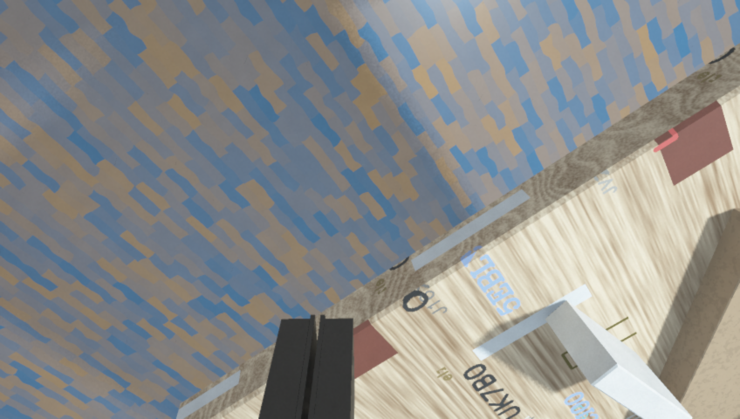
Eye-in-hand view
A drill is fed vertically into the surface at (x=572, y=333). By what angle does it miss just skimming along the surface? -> around 0°
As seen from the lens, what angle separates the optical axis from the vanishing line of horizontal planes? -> around 62°
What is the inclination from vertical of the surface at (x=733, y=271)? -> around 0°
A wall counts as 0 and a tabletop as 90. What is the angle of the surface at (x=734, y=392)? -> around 90°
